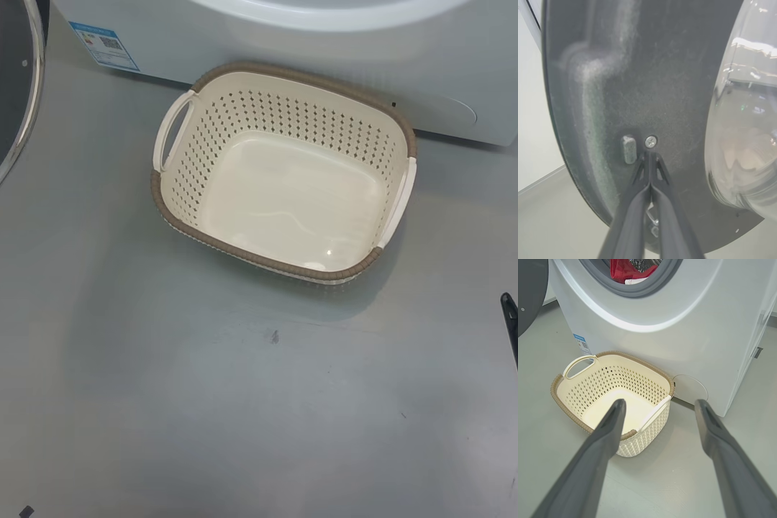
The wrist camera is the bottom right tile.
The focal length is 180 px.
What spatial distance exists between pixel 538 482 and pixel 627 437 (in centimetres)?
29.2

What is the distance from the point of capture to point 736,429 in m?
0.501

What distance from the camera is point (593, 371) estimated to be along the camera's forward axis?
0.555 metres

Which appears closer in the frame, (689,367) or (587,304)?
(689,367)

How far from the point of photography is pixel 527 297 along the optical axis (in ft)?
1.492

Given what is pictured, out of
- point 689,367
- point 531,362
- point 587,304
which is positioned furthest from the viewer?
point 531,362

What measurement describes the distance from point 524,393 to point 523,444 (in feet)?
0.804

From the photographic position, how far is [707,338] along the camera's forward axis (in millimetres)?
371

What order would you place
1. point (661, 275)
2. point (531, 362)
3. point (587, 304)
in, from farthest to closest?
1. point (531, 362)
2. point (587, 304)
3. point (661, 275)

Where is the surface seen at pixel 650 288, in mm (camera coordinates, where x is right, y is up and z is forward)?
(6, 211, 388)

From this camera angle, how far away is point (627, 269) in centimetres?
46.3

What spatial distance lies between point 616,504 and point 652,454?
0.149 metres

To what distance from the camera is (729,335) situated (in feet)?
1.116

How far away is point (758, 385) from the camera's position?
0.615m

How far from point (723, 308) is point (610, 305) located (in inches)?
11.92

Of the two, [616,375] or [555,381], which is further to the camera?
[616,375]

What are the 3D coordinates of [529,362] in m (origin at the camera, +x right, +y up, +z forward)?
(-0.547, 0.118, 0.846)

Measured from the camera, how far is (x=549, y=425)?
575 millimetres

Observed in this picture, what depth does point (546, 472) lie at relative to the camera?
1.510 feet

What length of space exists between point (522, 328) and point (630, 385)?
0.330 meters

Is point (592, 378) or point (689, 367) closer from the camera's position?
point (689, 367)

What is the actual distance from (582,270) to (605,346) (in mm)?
207

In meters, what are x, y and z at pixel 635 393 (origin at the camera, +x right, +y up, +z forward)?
(-0.042, -0.016, 0.610)
